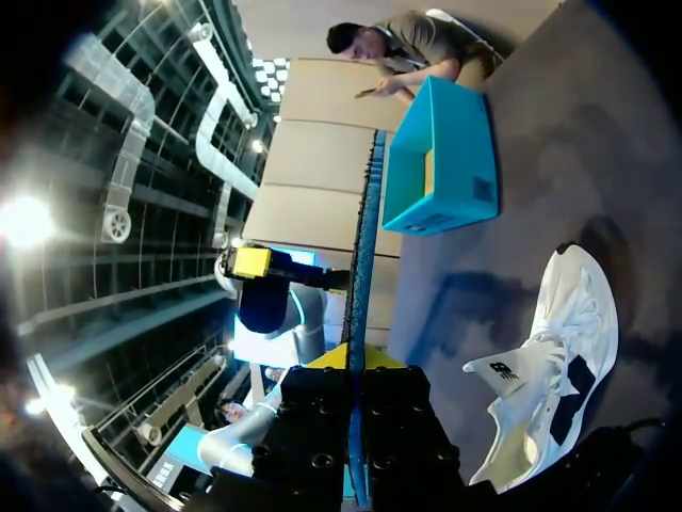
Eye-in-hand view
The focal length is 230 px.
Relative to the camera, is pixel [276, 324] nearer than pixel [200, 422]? Yes.
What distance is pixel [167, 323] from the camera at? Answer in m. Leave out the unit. 3.68
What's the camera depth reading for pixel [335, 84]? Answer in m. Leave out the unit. 1.92
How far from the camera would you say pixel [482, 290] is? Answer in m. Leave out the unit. 0.37
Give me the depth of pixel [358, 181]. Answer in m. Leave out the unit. 2.19
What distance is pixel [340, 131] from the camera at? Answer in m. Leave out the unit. 2.15
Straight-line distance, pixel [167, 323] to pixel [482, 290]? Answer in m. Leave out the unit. 5.81
